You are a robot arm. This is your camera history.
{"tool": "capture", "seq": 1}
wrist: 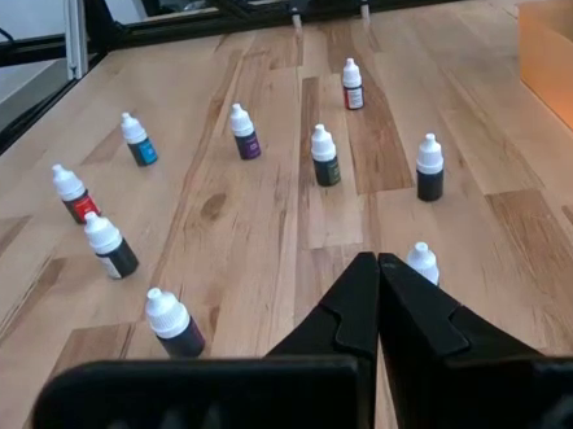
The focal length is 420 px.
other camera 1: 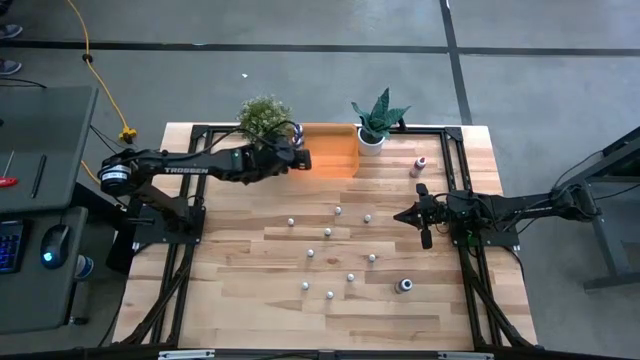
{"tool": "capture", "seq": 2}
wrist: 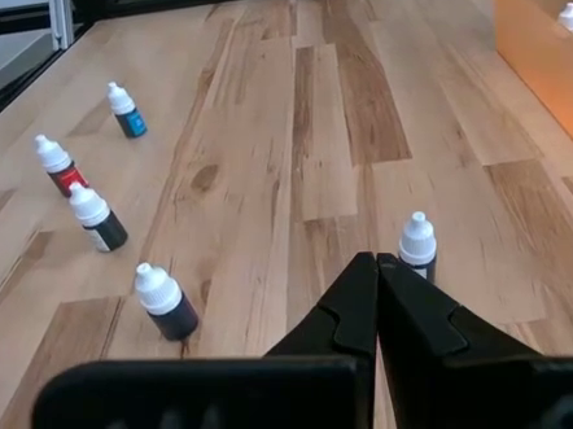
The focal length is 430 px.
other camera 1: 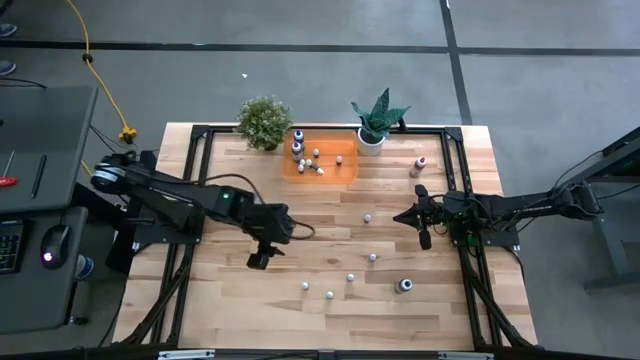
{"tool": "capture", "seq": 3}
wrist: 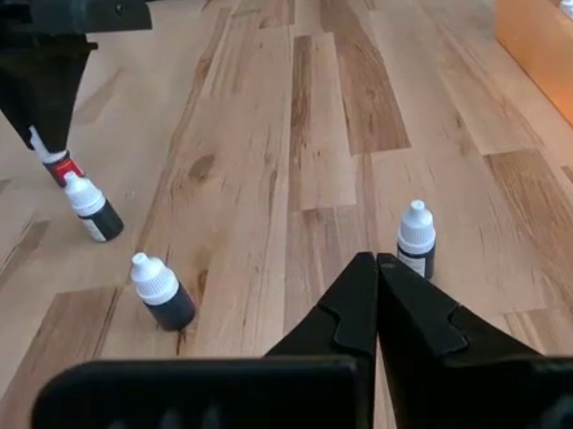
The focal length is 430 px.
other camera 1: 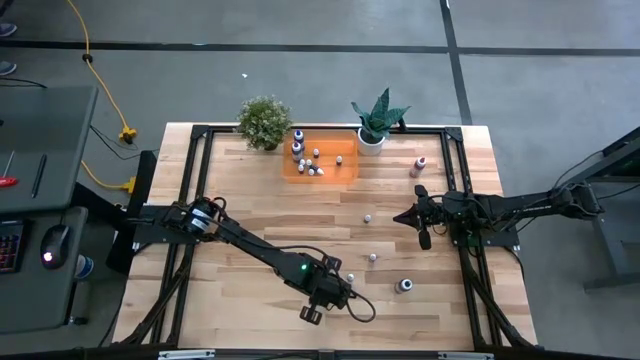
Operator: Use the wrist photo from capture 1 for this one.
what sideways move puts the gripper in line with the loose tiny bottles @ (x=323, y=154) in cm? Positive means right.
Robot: -1.9
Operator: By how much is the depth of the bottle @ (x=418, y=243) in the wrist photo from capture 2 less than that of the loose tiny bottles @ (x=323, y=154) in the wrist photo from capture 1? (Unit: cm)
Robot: 11.4
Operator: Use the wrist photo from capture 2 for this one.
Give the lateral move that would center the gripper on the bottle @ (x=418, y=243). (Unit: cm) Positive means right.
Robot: 2.8
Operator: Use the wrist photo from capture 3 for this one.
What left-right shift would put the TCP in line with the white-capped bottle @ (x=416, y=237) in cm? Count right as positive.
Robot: 2.7
